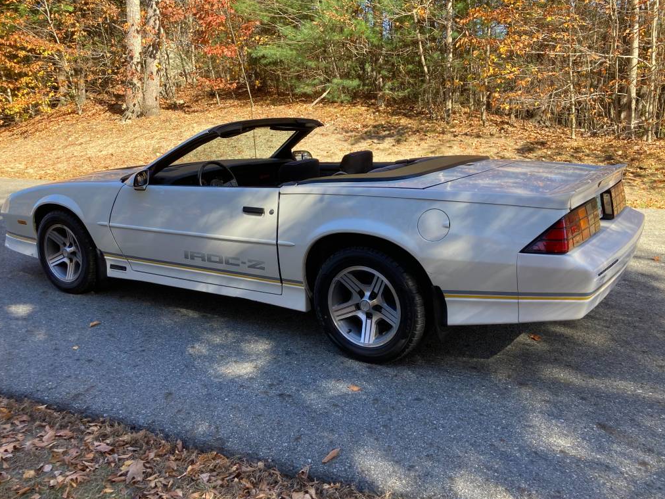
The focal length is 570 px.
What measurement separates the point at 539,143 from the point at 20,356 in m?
12.3

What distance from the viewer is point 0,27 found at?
19897 mm

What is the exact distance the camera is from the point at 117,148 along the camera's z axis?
1706cm

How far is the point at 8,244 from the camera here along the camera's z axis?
568 centimetres

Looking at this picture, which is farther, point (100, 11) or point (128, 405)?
point (100, 11)

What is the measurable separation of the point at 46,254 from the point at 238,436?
3.34 metres

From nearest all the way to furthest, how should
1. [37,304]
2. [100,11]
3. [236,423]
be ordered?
[236,423] < [37,304] < [100,11]

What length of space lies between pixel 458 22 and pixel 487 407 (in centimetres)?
1250

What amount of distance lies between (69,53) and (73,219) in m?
18.9

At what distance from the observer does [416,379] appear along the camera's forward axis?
3.52 m

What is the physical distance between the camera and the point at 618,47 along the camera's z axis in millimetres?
12970

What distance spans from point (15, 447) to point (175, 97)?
2097 cm

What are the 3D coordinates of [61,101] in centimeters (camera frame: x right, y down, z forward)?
(-1121, -611, 2328)

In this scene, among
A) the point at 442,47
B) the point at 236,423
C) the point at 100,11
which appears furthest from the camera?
the point at 100,11

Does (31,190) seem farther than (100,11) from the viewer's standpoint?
No

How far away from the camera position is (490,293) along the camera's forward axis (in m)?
3.24

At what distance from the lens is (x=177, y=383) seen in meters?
3.50

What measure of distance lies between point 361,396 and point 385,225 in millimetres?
1004

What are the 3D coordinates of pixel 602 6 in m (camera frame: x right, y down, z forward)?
(5.95, -5.37, 12.76)

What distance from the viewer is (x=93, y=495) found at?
246 cm

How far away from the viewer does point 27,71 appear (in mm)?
20514

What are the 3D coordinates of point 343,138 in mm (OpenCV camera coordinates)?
(309, -3031, 15581)
